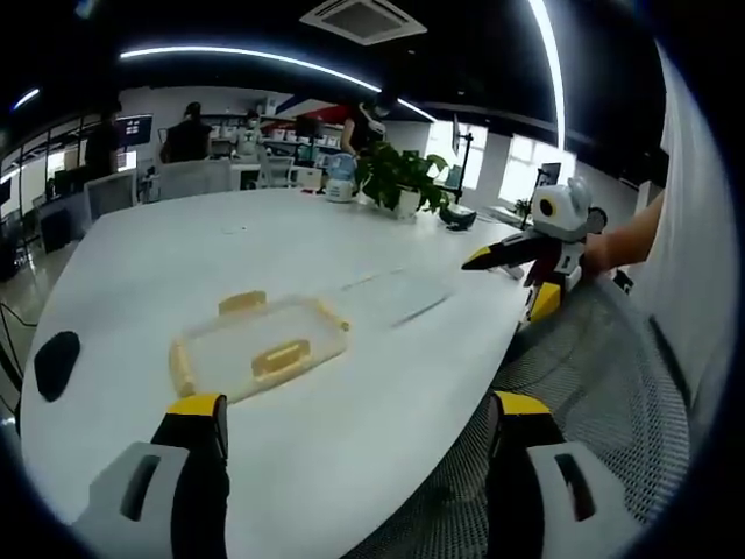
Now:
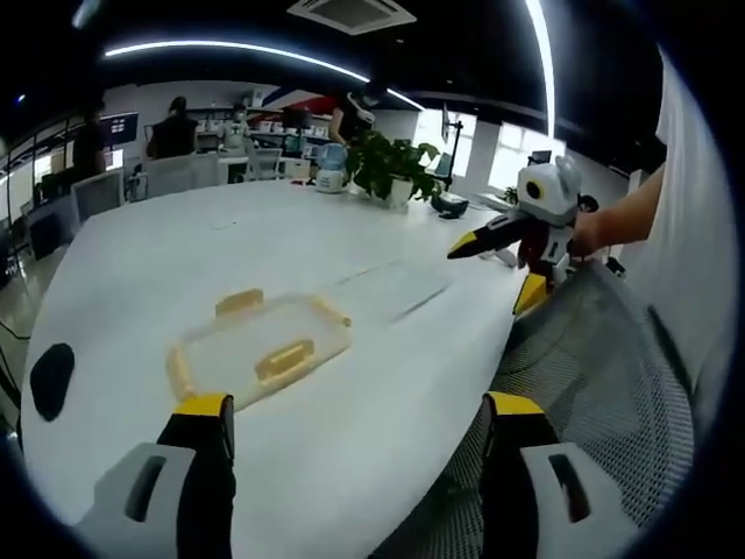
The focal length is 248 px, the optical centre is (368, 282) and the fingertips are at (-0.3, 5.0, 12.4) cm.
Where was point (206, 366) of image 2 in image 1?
[207, 360]
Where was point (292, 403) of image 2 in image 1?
[287, 401]
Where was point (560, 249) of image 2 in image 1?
[572, 262]
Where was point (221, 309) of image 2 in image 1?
[224, 307]
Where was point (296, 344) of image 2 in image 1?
[292, 343]
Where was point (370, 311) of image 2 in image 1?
[371, 316]
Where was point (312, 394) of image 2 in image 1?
[308, 393]
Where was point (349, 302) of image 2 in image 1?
[351, 307]
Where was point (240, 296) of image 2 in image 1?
[242, 296]
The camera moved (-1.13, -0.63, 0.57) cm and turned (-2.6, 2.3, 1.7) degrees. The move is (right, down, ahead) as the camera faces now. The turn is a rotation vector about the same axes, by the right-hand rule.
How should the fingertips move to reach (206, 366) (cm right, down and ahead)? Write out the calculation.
Match in image 1: (207, 360)
Lens distortion: significant, but it mostly cancels in the depth
With the camera's turn undone = (207, 360) rotated by (2.6, -2.3, -1.7) degrees = (197, 355)
Parallax in y = 355 - 366 = -11 px
Pixels from centre = 355 - 282 = 73 px
Depth = (focal length × move down - pixels from centre × move ahead) / parallax = (248 × (-0.63) - 73 × 0.57) / (-11) = (-156.24 - 41.61) / (-11) = -197.85 / (-11) = 18.0 cm
Right of the camera ≈ -14.7 cm
Down from the camera ≈ 7.7 cm
Offset = (right, down, depth) - fingertips = (-14.7, 7.7, 18.0) - (-0.3, 5.0, 12.4) = (-14.4, 2.7, 5.6) cm
Between the fingers? no
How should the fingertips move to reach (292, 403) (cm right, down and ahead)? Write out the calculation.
Match in image 1: (287, 401)
Lens distortion: too large to triangulate
Depth ≈ 18.3 cm
Right of the camera ≈ -6.3 cm
Down from the camera ≈ 10.2 cm
Offset = (right, down, depth) - fingertips = (-6.3, 10.2, 18.3) - (-0.3, 5.0, 12.4) = (-6.0, 5.2, 5.9) cm
Between the fingers? no
